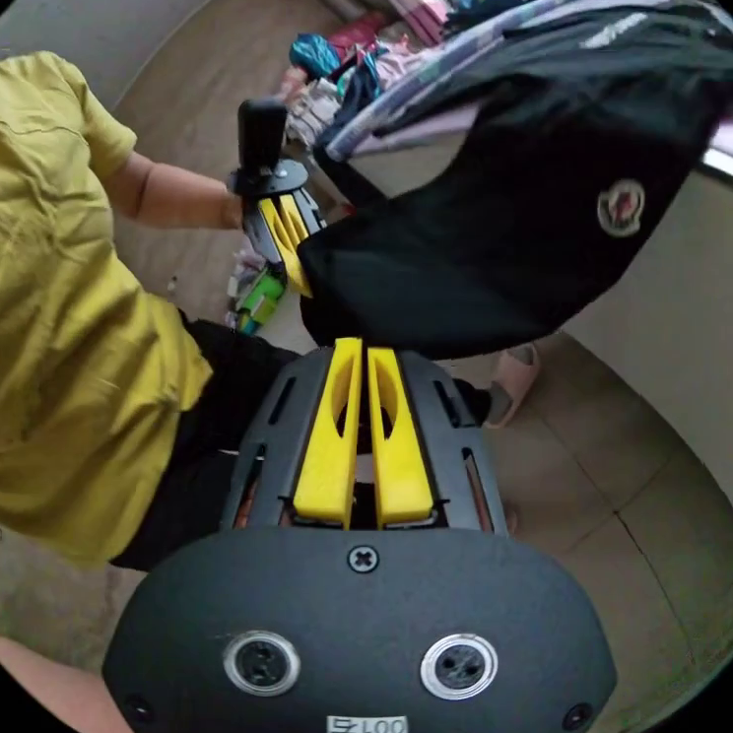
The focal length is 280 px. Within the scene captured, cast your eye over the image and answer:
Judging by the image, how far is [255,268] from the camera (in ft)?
7.248

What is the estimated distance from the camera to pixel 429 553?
1.86 inches

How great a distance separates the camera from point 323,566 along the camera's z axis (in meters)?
0.045

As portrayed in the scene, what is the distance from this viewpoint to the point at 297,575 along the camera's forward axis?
0.142ft

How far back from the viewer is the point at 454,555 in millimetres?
47

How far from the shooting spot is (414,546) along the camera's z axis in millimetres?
48
